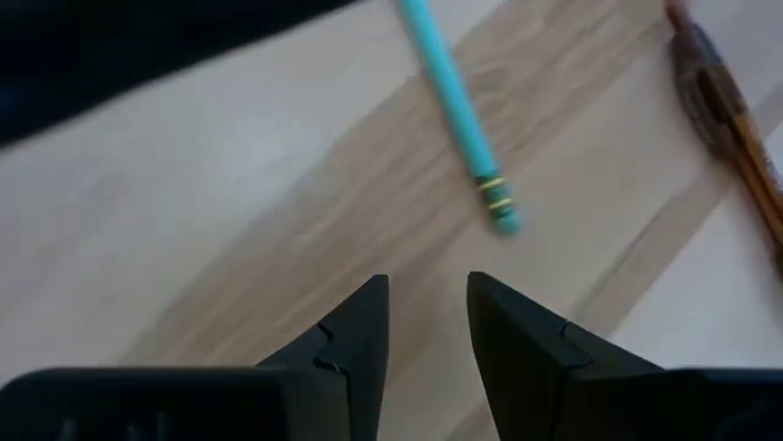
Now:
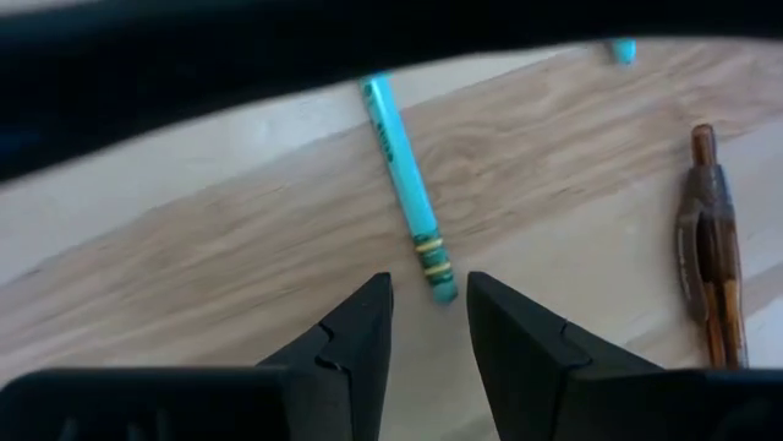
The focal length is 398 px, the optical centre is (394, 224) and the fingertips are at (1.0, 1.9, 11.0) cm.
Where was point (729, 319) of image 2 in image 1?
[749, 146]
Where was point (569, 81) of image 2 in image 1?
[546, 1]
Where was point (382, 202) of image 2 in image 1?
[440, 146]
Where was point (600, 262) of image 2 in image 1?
[628, 139]
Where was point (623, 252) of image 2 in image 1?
[644, 124]
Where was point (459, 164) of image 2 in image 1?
[488, 97]
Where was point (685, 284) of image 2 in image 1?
[704, 133]
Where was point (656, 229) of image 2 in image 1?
[663, 95]
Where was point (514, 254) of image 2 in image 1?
[554, 158]
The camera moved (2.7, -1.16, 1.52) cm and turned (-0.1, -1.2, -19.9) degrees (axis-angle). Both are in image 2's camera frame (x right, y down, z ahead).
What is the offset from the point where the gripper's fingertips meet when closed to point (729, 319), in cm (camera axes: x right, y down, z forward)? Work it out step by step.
In image 1: (749, 146)
Lens distortion: small
Without the rotation = (749, 146) rotated by (0.1, 1.2, 19.9) degrees = (770, 273)
Disparity in y = 273 - 319 = -46 px
Pixels from centre = 273 - 224 = 49 px
Depth = (focal length × move down - pixels from centre × move ahead) / disparity = (398 × (-1.16) - 49 × 1.52) / (-46) = (-461.68 - 74.48) / (-46) = -536.16 / (-46) = 11.7 cm
Right of the camera ≈ 10.0 cm
Down from the camera ≈ 2.8 cm
Offset = (right, down, depth) - fingertips = (10.0, 2.8, 11.7) - (1.0, 1.9, 11.0) = (9.0, 0.9, 0.7) cm
Between the fingers? no
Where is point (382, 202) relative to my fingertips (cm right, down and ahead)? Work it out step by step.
In image 1: (440, 146)
Lens distortion: small
Without the rotation = (440, 146) rotated by (0.1, 1.2, 19.9) degrees = (472, 167)
Disparity in x = 472 - 382 = 90 px
Pixels from centre = 472 - 394 = 78 px
Depth = (focal length × move right - pixels from centre × move ahead) / disparity = (398 × 2.7 - 78 × 1.52) / 90 = (1074.6 - 118.56) / 90 = 956.04 / 90 = 10.6 cm
Right of the camera = (x - centre x) × depth / focal length = (382 - 394) × 10.6 / 398 = -0.3 cm
Down from the camera = (y - centre y) × depth / focal length = (202 - 224) × 10.6 / 398 = -0.6 cm
Offset = (right, down, depth) - fingertips = (-0.3, -0.6, 10.6) - (1.0, 1.9, 11.0) = (-1.3, -2.5, -0.4) cm
Between the fingers? no
